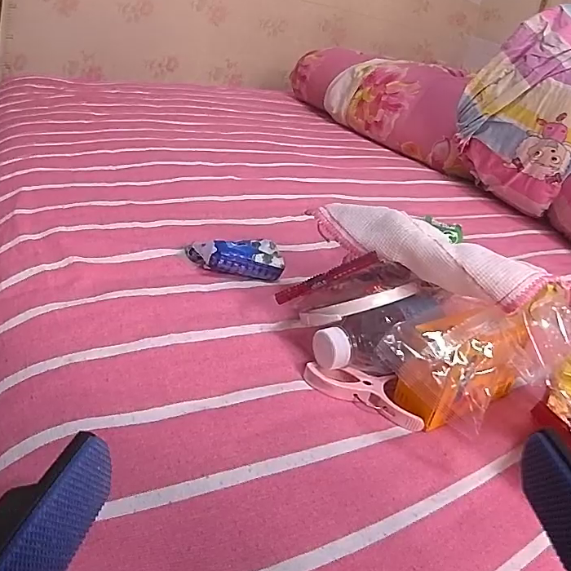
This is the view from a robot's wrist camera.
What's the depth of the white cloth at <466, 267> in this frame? It's about 33 centimetres away.
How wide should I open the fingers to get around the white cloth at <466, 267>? It measures about 4 centimetres.
